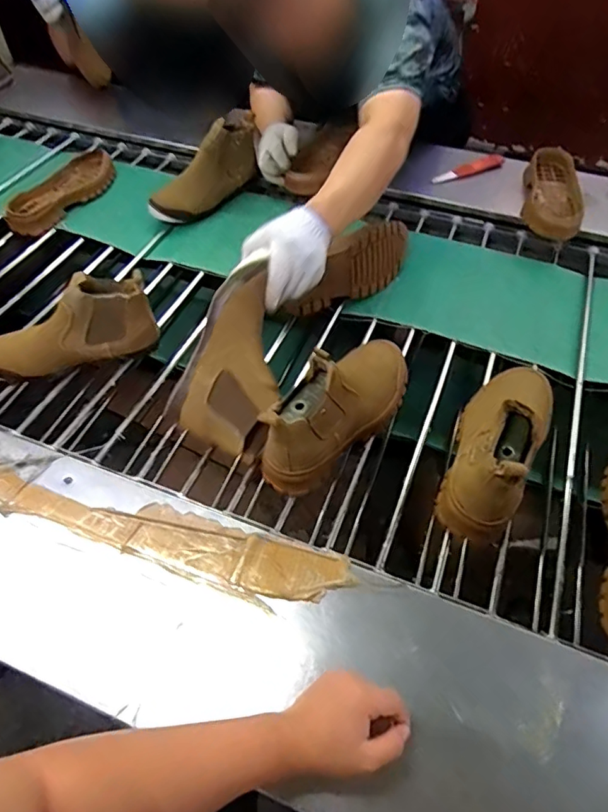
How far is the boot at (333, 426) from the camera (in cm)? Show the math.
Endpoints: (383, 340), (282, 493)
True size ≈ 25.0 cm
Apparent size = √((383 - 282)² + (493 - 340)²) = 183 px
Focal length ≈ 500 px
Depth = focal length × true size / apparent size = 500 × 25.0 / 183 = 68.3 cm
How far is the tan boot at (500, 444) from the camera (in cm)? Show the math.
Endpoints: (529, 367), (461, 540)
True size ≈ 24.6 cm
Apparent size = √((529 - 461)² + (540 - 367)²) = 186 px
Depth = focal length × true size / apparent size = 500 × 24.6 / 186 = 66.1 cm
